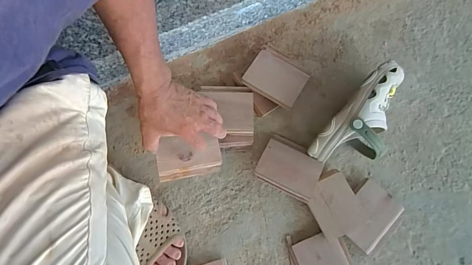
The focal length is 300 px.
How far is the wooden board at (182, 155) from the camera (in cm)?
54.3
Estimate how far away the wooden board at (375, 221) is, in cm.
56.5
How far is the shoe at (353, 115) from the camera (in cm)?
57.5
